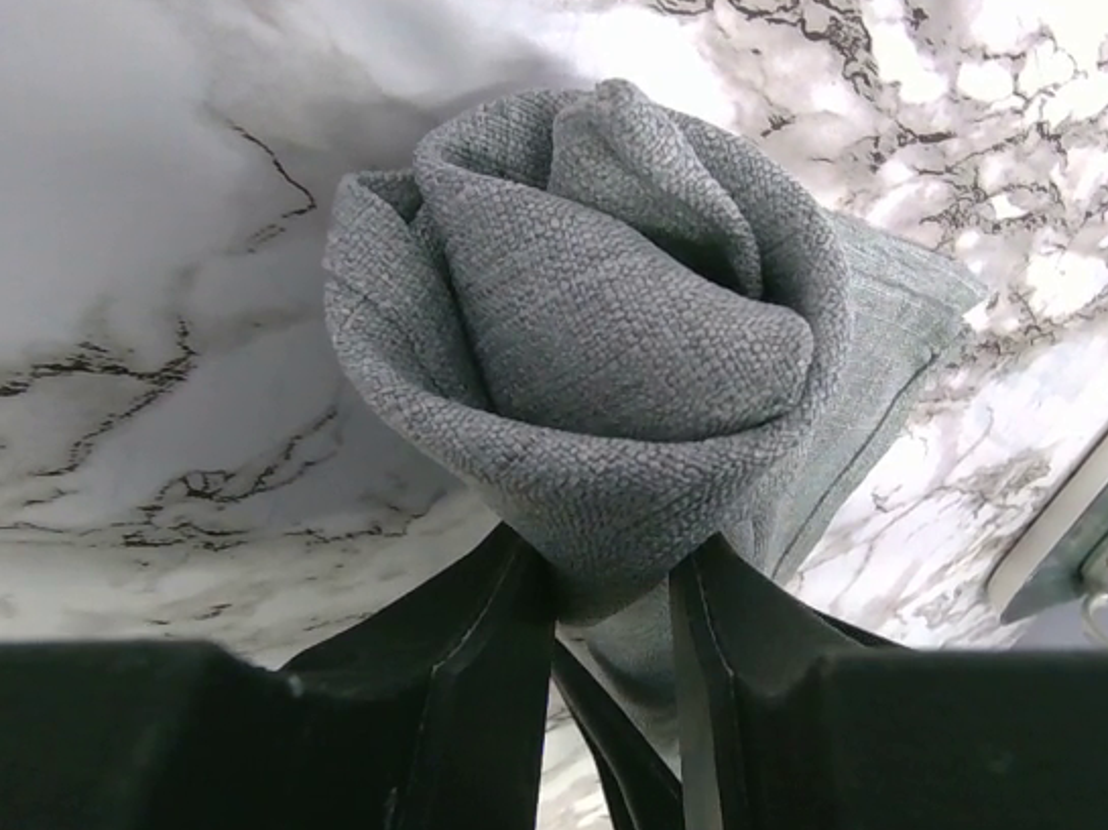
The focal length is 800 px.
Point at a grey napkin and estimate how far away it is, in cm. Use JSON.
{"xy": [594, 304], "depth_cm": 9.8}
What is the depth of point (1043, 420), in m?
0.35
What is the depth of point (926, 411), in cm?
26.7
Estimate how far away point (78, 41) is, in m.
0.08
